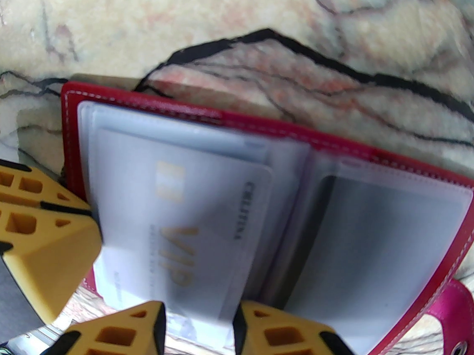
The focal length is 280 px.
Input: how far left or right do the fingers have to go to be in line with the card holder seen at <380, 214>
(Unit: cm) A rough figure will do. Tell me briefly.
Output: For the card holder seen at <380, 214>: 5 cm right.
Input: Distance, please: fingertips to the pale credit card seen at <182, 214>. (Unit: cm) A rough figure will do. Tell me briefly.
Output: Approximately 3 cm.
